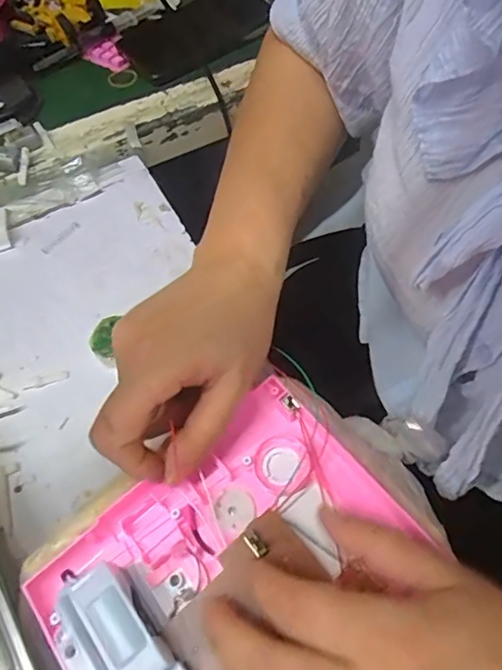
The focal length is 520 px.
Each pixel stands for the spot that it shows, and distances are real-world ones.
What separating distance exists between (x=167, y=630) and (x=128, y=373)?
120 mm

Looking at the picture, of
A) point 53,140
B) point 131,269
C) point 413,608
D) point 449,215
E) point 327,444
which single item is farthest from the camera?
point 53,140

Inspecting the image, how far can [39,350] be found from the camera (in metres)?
0.370

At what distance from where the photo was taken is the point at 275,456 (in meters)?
0.296

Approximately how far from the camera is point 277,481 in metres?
0.291

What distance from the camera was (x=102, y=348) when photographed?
13.90 inches

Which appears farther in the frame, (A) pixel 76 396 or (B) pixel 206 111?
(B) pixel 206 111

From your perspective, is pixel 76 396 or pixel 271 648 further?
pixel 76 396

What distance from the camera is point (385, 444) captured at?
305 mm

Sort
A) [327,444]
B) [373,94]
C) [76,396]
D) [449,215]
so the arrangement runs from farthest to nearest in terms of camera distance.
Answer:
[76,396] → [373,94] → [327,444] → [449,215]

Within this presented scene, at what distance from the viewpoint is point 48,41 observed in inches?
21.96

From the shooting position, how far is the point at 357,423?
0.310m

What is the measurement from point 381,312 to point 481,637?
0.674ft

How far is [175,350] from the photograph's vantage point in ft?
0.818

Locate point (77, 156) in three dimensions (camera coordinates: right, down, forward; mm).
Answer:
(-156, -161, 453)

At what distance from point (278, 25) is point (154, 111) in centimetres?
17.2

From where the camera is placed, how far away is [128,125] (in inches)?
18.18

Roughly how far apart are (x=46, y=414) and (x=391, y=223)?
0.249 m

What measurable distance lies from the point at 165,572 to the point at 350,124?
30.4 cm

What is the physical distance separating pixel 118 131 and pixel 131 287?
0.546 feet

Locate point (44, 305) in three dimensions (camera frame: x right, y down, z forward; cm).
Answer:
(-15.4, -2.3, 38.9)

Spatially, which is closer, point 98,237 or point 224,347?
point 224,347

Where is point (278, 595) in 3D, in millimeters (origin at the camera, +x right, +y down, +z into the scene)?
(11, 105, 224)
